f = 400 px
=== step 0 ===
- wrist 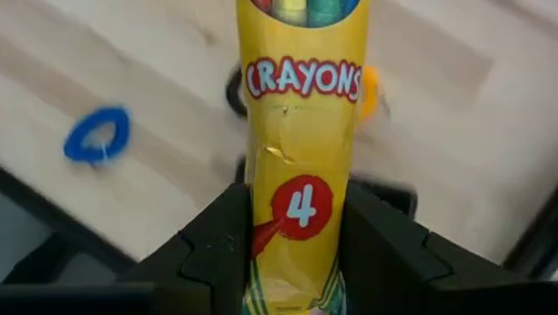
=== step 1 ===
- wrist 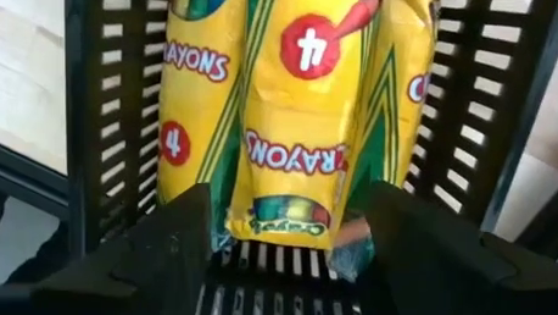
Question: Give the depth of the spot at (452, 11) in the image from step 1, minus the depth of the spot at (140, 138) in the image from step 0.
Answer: -0.192 metres.

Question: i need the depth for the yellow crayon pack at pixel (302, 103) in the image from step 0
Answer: 0.092 metres.

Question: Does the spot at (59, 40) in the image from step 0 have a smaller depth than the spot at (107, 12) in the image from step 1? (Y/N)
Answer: N.

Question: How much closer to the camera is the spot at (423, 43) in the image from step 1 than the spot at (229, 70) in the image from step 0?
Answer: 0.193 metres.

